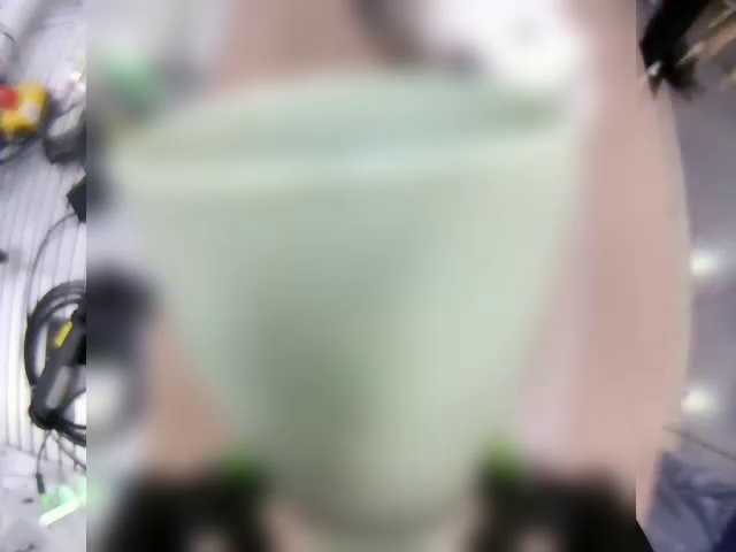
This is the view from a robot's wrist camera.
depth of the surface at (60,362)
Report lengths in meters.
Roughly 0.439 meters from the viewpoint.
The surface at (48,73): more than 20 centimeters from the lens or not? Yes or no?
Yes.
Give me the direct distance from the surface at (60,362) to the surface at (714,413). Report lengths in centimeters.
roughly 215.5 centimeters
